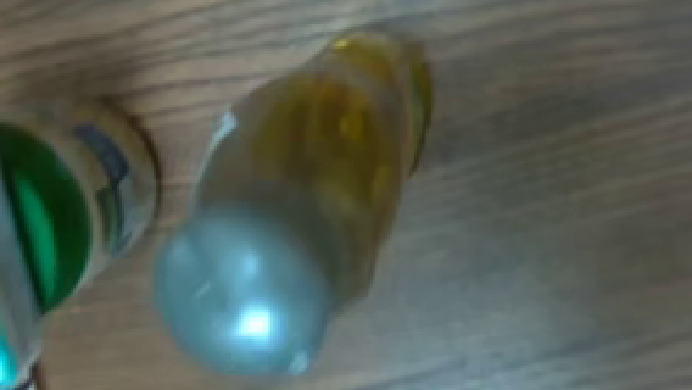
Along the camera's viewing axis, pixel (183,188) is 30 cm out.
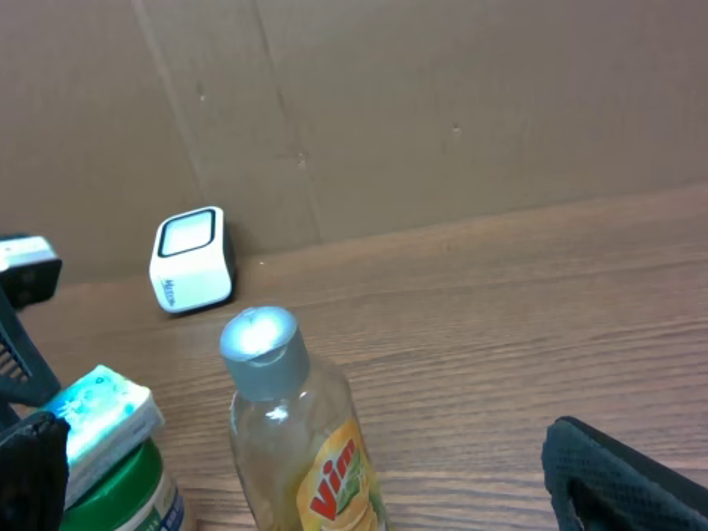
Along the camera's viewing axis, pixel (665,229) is 49 cm out.
